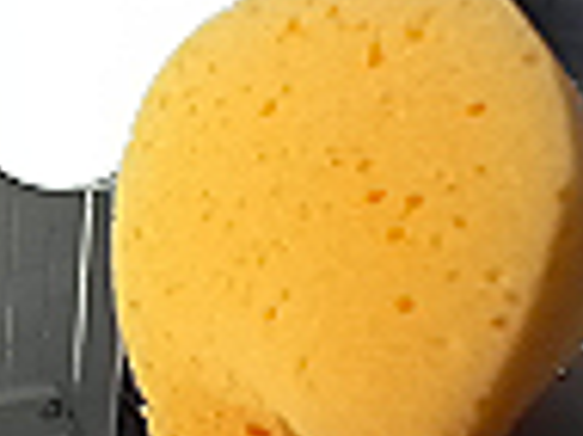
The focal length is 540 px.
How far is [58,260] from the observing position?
3.500ft

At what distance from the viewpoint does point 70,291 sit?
3.634 feet

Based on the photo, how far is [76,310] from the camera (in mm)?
1129

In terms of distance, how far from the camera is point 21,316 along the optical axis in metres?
1.033

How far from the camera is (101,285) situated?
45.69 inches

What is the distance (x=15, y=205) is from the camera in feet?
3.188

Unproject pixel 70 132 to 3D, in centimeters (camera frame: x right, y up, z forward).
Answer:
(-18.9, 7.3, 44.7)

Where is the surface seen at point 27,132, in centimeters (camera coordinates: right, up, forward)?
(-24.9, 8.1, 49.2)

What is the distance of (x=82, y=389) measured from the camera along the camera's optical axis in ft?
3.904

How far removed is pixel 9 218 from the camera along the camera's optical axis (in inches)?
38.05

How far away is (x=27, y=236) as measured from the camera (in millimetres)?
1004
